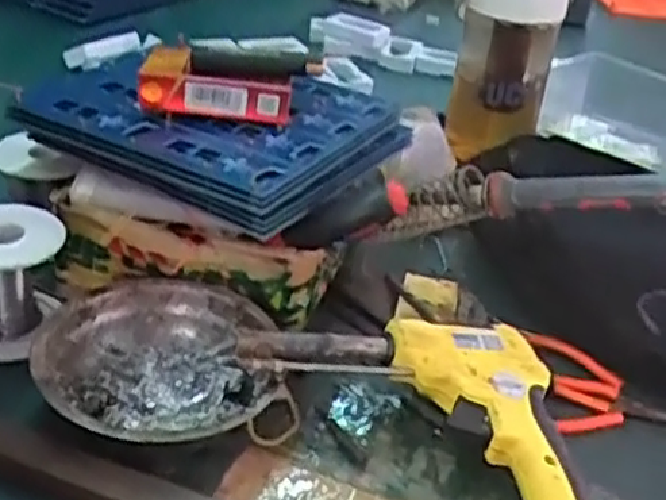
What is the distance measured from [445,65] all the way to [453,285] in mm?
397

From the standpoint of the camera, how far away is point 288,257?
0.507 m

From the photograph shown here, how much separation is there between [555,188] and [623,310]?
0.106m

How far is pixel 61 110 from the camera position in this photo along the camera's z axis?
52.8cm

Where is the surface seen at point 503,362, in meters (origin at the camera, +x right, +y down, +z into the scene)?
(0.093, 0.061, 0.487)

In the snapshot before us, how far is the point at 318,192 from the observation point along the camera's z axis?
0.507 meters

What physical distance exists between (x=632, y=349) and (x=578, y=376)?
3.5 centimetres

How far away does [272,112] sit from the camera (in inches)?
20.79

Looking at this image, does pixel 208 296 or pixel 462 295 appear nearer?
pixel 208 296

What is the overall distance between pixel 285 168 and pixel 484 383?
0.158 meters

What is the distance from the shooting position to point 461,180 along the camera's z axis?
0.523 m

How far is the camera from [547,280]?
0.560m

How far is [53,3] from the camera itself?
38.09 inches

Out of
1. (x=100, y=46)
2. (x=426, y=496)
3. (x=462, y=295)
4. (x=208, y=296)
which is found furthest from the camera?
(x=100, y=46)

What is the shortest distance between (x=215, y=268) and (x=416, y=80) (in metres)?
0.481

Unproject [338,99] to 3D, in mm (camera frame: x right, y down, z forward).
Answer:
(3, -97, 575)

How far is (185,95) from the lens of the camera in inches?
20.60

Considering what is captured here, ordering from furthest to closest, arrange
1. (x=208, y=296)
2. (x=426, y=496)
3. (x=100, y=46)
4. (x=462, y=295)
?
(x=100, y=46), (x=462, y=295), (x=208, y=296), (x=426, y=496)

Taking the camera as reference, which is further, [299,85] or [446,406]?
[299,85]

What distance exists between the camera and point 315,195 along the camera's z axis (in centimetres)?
50.3

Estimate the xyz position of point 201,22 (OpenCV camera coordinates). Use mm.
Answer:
(-161, -280, 1089)

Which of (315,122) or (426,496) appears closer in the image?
(426,496)

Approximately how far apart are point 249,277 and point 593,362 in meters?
0.215
